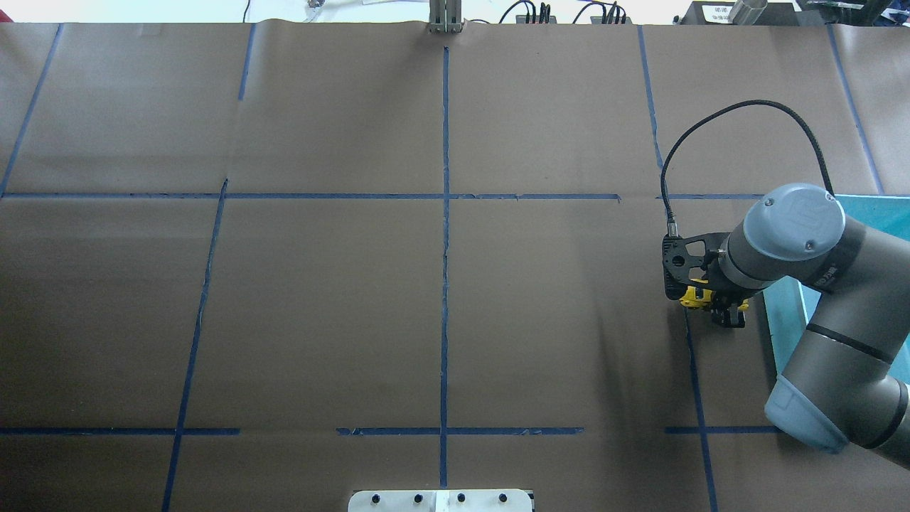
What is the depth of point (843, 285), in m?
0.484
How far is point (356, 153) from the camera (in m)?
0.932
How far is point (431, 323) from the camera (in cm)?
81.5
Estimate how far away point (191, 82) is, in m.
0.982
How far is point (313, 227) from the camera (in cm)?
87.6
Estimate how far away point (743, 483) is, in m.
0.734
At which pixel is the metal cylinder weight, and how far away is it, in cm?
(742, 12), 108.0 cm
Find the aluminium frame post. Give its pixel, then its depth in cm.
(446, 16), 99.1 cm
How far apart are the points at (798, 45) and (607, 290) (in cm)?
69.4
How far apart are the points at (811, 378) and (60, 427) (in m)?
0.996
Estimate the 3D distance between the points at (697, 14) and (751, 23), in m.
0.113
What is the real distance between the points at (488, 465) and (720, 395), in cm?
38.0
